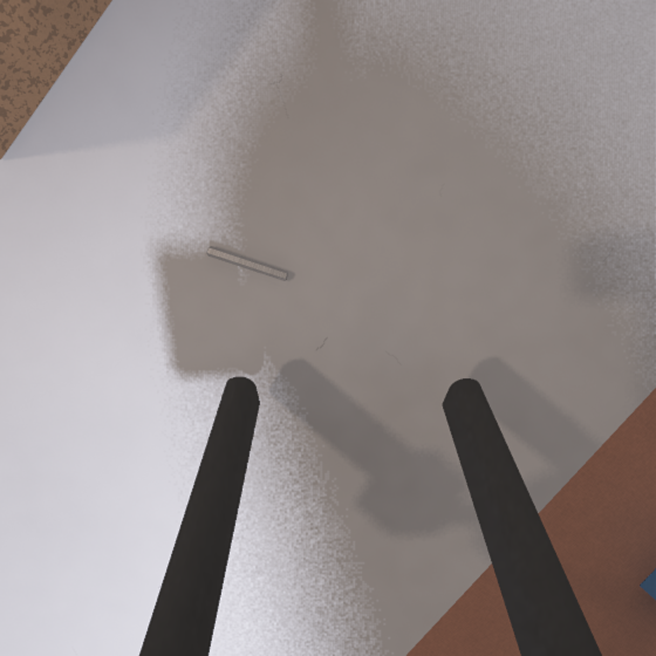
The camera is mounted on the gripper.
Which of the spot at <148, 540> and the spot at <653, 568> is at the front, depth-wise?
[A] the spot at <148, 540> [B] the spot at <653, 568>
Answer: A
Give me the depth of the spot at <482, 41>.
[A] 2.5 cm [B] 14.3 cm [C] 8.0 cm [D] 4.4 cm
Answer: B
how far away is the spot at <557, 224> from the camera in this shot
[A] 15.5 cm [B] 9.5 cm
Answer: A
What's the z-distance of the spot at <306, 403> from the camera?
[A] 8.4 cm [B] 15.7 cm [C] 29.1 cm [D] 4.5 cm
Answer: B
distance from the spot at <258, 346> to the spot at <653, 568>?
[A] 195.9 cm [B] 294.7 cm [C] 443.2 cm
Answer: A
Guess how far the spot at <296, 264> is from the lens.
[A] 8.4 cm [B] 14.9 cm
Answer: B
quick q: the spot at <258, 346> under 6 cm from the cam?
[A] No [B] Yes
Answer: A
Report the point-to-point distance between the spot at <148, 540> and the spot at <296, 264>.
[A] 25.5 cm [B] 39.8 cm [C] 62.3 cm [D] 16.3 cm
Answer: D
